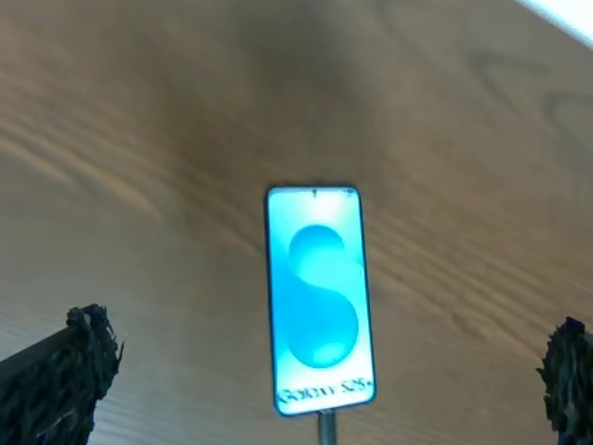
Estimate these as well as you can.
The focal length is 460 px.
The longest visible dimension of the phone is 15.7 cm.
The phone measures 7.4 cm across.
The camera is separated from the phone by 32.2 cm.
